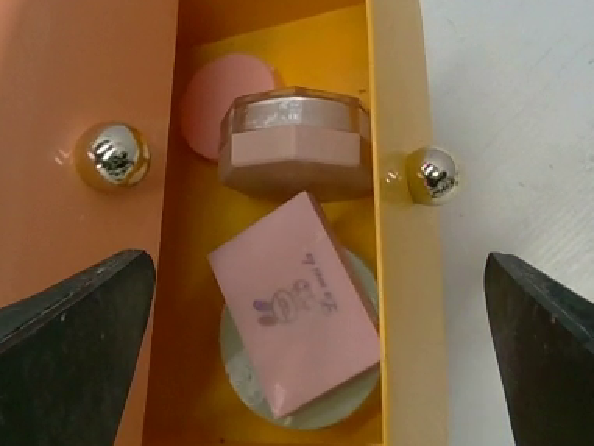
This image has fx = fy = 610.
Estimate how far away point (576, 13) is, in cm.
36.2
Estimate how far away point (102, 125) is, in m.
0.195
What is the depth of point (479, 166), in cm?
36.4
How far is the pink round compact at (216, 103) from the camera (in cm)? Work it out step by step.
True size ≈ 5.3 cm
Edges: (186, 140), (254, 57)
Apparent size = √((254 − 186)² + (140 − 57)²) = 107 px
Distance from the camera = focal length × true size ÷ apparent size = 610 × 5.3 ÷ 107 = 30.2 cm
